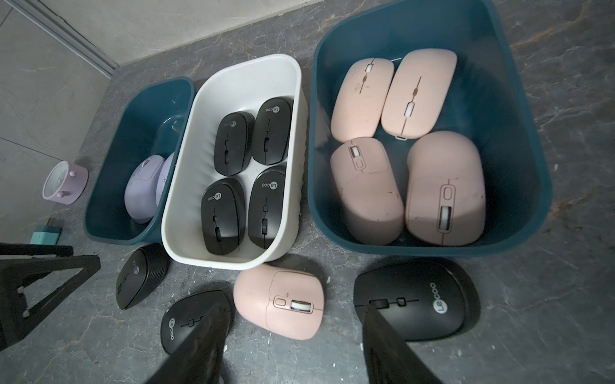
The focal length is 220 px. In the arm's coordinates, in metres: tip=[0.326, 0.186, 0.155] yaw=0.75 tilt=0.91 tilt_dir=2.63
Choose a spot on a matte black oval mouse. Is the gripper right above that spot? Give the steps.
Matte black oval mouse: pixel (267, 188)
Spot straight below the gripper: (347, 299)
Error right in the image ≈ -0.077 m
Error up in the image ≈ 0.109 m
Image right, in the arm's axes = (cos(yaw), sin(yaw)) = (cos(0.75), sin(0.75)) = (0.732, 0.682)
Image up, in the arm's axes = (-sin(yaw), cos(yaw)) = (-0.682, 0.732)
Move = error right × image right + error up × image up = -0.077 × (0.732, 0.682) + 0.109 × (-0.682, 0.732) = (-0.131, 0.027) m
New position = tip + move = (0.326, 0.186) + (-0.131, 0.027) = (0.195, 0.213) m
Distance to move = √((-0.131)² + 0.027²) = 0.134 m
Lined up (within 0.02 m)? 0.134 ≥ 0.02, so no
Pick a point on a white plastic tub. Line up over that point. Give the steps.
White plastic tub: pixel (266, 77)
Spot straight below the gripper: (347, 299)
Error right in the image ≈ -0.081 m
Error up in the image ≈ 0.256 m
Image right, in the arm's axes = (cos(yaw), sin(yaw)) = (cos(0.75), sin(0.75)) = (0.732, 0.682)
Image up, in the arm's axes = (-sin(yaw), cos(yaw)) = (-0.682, 0.732)
Move = error right × image right + error up × image up = -0.081 × (0.732, 0.682) + 0.256 × (-0.682, 0.732) = (-0.234, 0.132) m
New position = tip + move = (0.326, 0.186) + (-0.234, 0.132) = (0.092, 0.318) m
Distance to move = √((-0.234)² + 0.132²) = 0.269 m
Lined up to begin with (within 0.02 m)? 0.269 ≥ 0.02, so no
